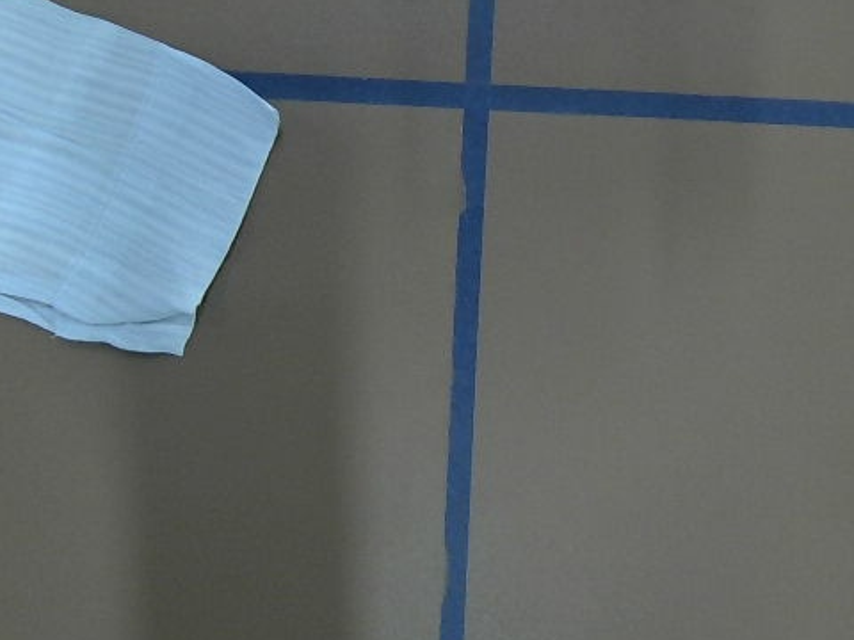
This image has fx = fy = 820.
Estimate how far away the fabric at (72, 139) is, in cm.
31.7
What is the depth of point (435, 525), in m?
0.333
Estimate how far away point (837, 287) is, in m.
0.332
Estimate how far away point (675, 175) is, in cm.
32.6
